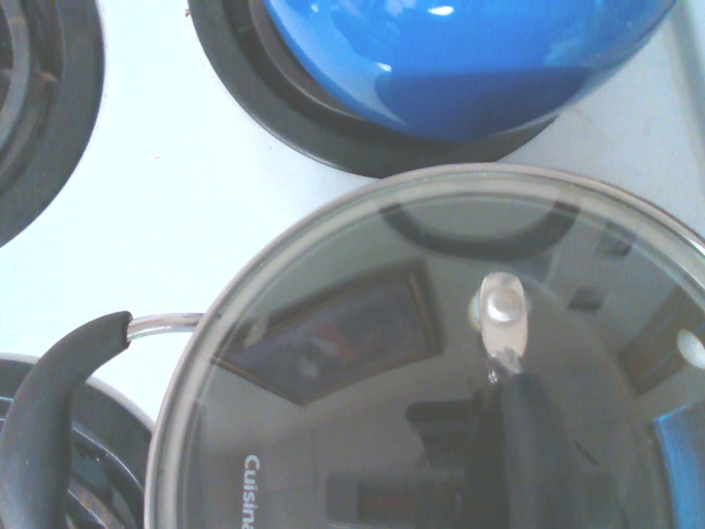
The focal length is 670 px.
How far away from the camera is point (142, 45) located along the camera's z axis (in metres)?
0.29

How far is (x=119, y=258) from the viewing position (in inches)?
11.32

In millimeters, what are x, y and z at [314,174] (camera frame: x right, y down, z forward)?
(-17, -37, 294)

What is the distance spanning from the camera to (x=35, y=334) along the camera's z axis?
0.28m

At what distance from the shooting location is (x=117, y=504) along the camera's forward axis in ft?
0.91

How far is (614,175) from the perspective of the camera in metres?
0.30

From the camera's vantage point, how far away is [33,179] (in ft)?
0.94

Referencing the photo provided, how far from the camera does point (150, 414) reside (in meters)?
0.29

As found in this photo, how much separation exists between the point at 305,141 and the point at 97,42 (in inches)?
3.89

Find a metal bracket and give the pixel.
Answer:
(506, 310)

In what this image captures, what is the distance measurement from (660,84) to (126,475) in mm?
288

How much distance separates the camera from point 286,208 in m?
0.29

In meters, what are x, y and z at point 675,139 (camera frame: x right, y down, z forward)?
(0.145, -0.054, 0.305)

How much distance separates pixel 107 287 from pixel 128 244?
2.0cm

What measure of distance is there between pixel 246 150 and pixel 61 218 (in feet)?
0.27
